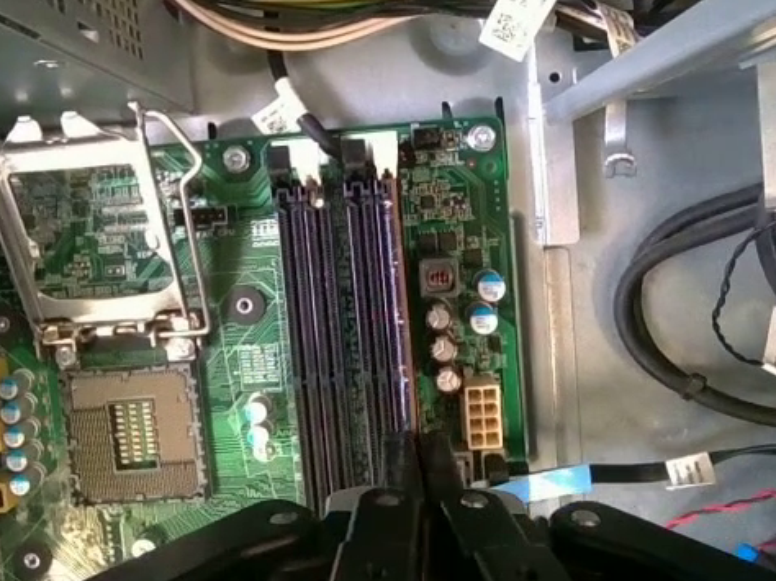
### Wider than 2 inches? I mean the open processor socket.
no

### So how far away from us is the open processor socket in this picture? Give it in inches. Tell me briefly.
7.8 inches or so.

